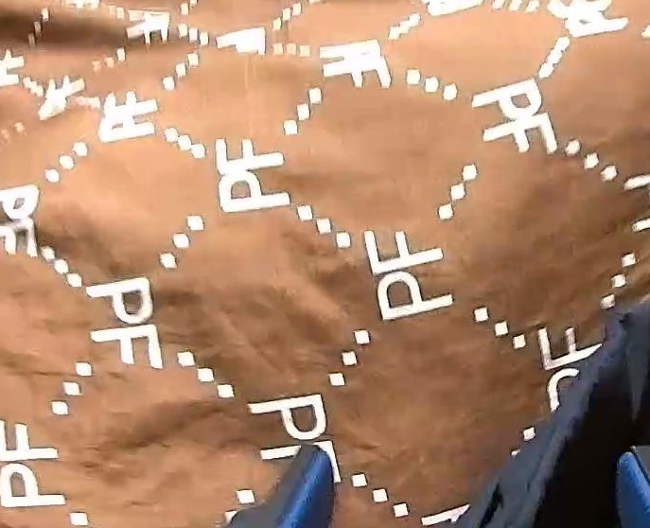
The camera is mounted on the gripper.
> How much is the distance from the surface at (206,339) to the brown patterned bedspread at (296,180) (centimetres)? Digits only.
6.2
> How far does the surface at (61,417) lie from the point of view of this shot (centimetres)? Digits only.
17.9
